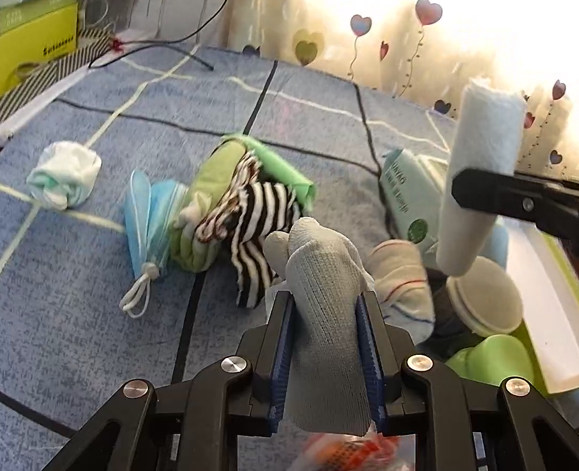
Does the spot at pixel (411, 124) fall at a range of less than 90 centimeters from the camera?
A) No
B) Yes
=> B
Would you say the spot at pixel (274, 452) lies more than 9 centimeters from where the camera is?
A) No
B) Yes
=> B
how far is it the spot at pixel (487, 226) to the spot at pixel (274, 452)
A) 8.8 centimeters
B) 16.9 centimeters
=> B
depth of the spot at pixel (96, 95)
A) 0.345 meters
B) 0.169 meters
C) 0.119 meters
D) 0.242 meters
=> A
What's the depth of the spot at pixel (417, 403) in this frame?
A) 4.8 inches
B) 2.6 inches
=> B
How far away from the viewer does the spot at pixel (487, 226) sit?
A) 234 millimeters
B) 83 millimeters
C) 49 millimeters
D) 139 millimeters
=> D
